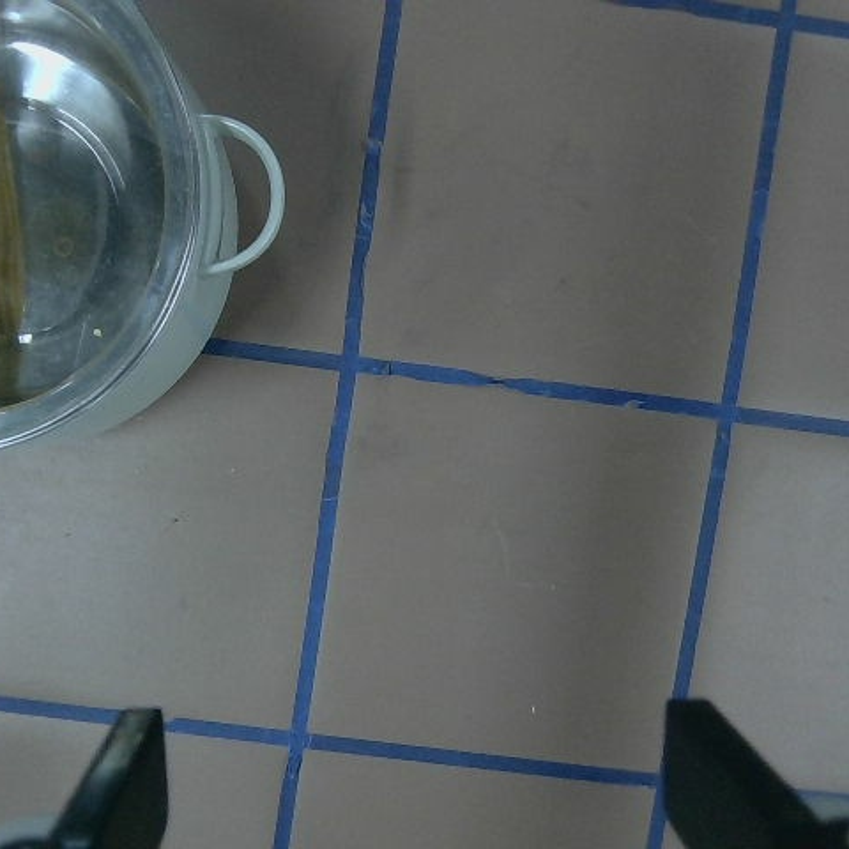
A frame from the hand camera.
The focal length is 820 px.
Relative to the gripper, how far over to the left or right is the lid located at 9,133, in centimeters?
left 19.6
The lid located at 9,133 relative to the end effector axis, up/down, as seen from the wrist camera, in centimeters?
up 18.2
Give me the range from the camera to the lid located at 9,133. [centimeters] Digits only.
44.4
